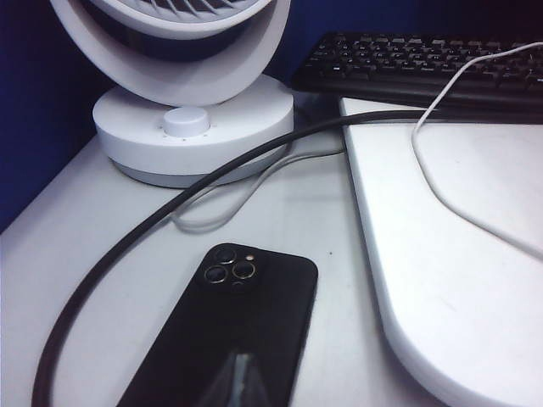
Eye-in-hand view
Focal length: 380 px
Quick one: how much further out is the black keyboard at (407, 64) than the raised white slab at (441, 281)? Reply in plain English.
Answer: Looks like 19.7 cm.
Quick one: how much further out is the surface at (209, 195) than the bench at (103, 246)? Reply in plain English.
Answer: Looks like 5.0 cm.
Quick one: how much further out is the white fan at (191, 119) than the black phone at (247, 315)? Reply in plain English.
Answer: Looks like 11.2 cm.
